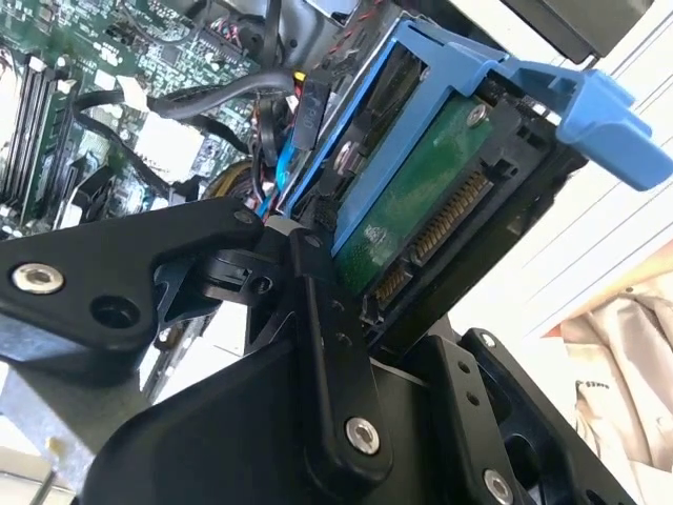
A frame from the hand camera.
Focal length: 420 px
Estimate how far from the lens the surface at (79, 361) is. Roughly is fine. Don't use digits.
sixty-two millimetres
Which is more close to camera, the surface at (498, 176) or the surface at (554, 45)?
the surface at (498, 176)
Do you think the surface at (280, 350) or the surface at (250, 346) is closer to the camera?
the surface at (280, 350)
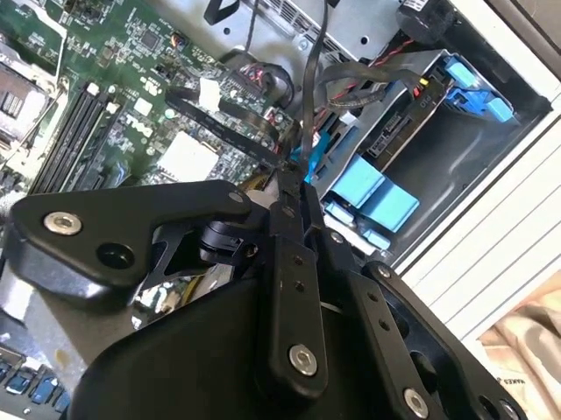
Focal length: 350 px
Estimate how far from the lens the surface at (497, 398) is. Roughly is fine. Don't use digits.
eighty millimetres
Which is more close to camera, the surface at (44, 174) or the surface at (92, 308)?
the surface at (92, 308)
Do you think the surface at (462, 326) or the surface at (330, 22) is closer to the camera?
the surface at (330, 22)
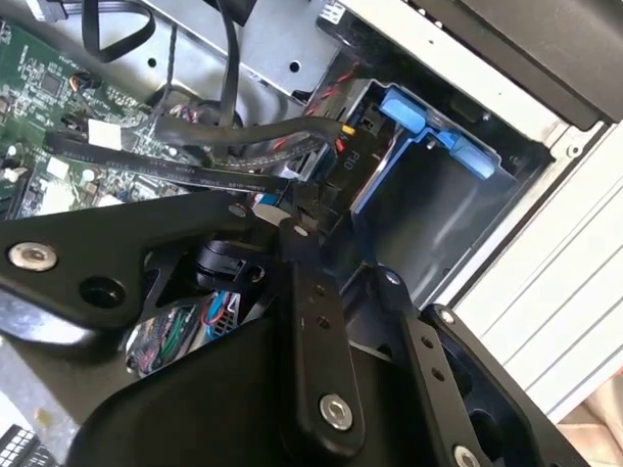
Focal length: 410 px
Estimate how far from the lens the surface at (70, 80) is. Roughly is fine. Don't use digits.
two hundred fifty-three millimetres
Which is more close to camera, the surface at (472, 316) or the surface at (529, 180)?
the surface at (529, 180)
Do you think the surface at (461, 381) or the surface at (68, 66) is closer to the camera?
the surface at (461, 381)
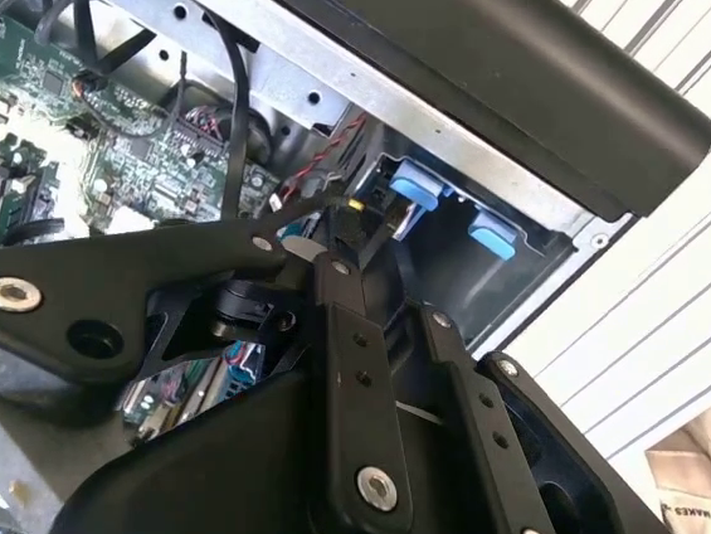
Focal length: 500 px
Estimate how far from the lens the surface at (352, 316) is. Roughly is fine. Don't use digits.
ninety-eight millimetres
Do you think the surface at (194, 64) or the surface at (647, 530) is closer to the camera?
the surface at (647, 530)
